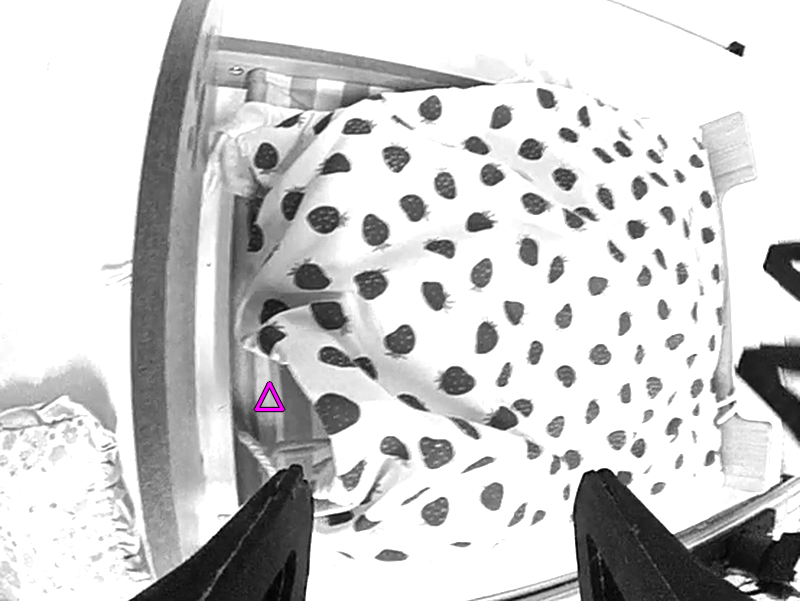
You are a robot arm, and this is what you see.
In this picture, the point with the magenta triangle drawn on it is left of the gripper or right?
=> The point with the magenta triangle drawn on it? left.
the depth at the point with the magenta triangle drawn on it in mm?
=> Looks like 294 millimetres.
